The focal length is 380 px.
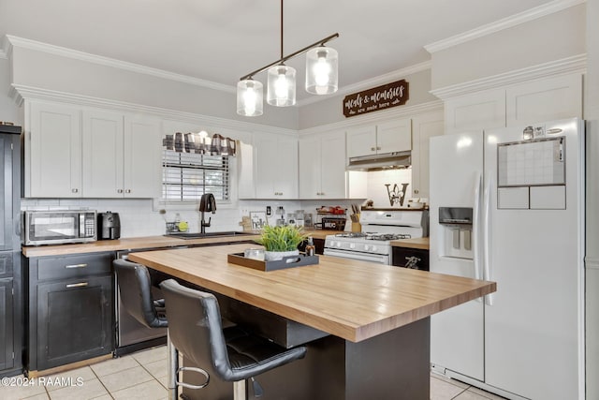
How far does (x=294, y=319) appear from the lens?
126cm

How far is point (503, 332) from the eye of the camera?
2.55m

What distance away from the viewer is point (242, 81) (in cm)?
230

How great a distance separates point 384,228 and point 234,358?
9.33 ft

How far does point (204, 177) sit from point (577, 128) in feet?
11.8

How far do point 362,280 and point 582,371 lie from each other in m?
1.63

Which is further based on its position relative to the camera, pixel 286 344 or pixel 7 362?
pixel 7 362

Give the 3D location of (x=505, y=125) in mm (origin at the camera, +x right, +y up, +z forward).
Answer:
(1554, 557, 2891)

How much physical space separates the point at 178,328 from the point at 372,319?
785 mm

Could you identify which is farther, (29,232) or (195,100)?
(195,100)

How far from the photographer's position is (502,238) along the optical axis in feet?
8.44

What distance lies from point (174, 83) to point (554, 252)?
12.3ft

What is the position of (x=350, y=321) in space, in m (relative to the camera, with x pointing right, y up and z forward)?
(0.15, -0.36, 1.12)

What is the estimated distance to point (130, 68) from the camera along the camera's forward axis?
3.80 m

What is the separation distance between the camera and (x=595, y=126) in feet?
7.64

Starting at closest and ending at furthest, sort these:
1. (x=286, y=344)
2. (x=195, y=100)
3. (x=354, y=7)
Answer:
(x=286, y=344) < (x=354, y=7) < (x=195, y=100)

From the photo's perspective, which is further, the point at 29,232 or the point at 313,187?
the point at 313,187

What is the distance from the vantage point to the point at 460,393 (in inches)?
104

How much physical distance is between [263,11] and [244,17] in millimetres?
171

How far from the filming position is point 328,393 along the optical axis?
152cm

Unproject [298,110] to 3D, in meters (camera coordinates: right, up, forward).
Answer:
(-0.02, 1.24, 5.28)

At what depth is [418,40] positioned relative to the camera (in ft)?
10.7

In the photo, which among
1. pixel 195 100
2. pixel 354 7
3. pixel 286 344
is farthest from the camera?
pixel 195 100
